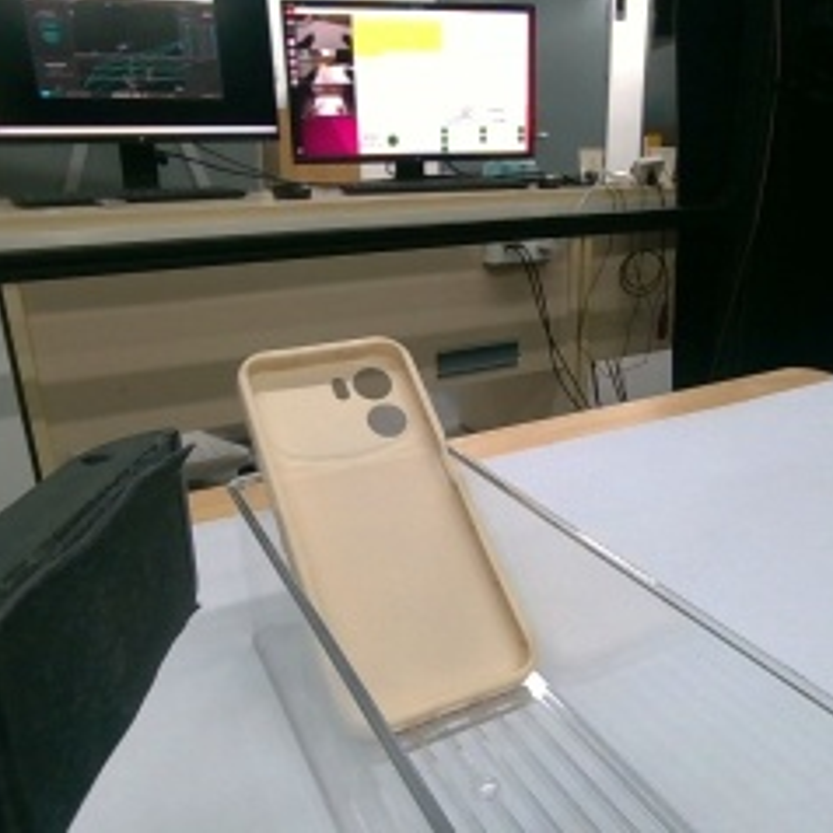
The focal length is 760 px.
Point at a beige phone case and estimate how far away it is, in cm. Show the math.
Pixel: (393, 526)
Edges: (303, 349), (456, 710)
Apparent size = sqrt((456 - 303)^2 + (710 - 349)^2) = 392 px
Real size ≈ 16.9 cm
Distance = focal length * real size / apparent size = 760 * 16.9 / 392 = 32.8 cm
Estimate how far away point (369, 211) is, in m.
1.51
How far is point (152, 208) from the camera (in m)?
1.38
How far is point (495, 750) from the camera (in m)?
0.26
